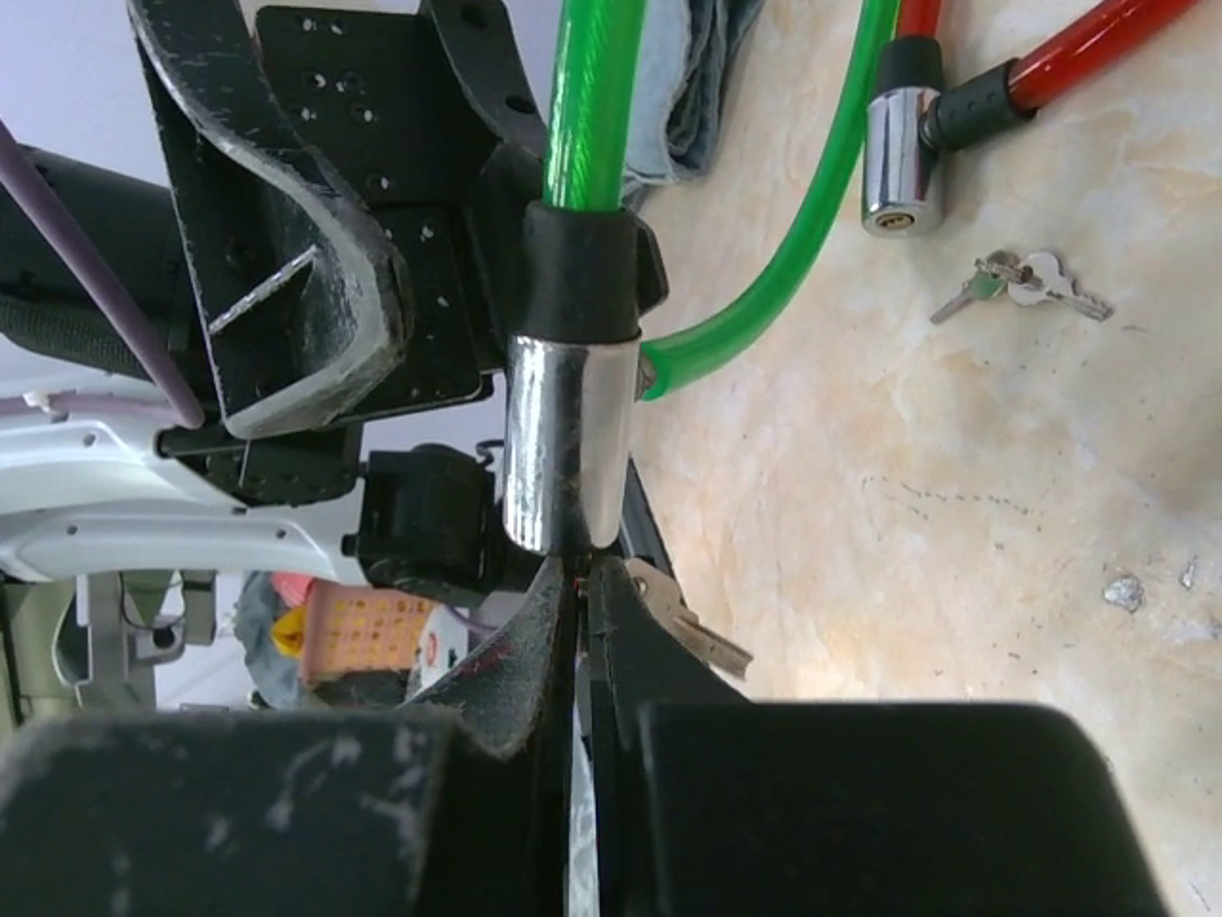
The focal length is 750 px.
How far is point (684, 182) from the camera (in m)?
0.443
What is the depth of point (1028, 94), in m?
0.197
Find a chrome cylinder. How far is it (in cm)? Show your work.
Pixel: (569, 390)
Opposite edges: (507, 445), (627, 449)
Span in the image = sqrt((627 - 507)^2 + (449 - 445)^2) = 120 px
Real span: about 2.0 cm
Distance = focal length * real span / span in the image = 750 * 2.0 / 120 = 12.5 cm
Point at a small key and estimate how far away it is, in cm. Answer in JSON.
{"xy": [986, 285], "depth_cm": 21.4}
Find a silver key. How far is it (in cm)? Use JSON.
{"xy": [1045, 285], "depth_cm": 19.6}
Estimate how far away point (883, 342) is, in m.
0.259
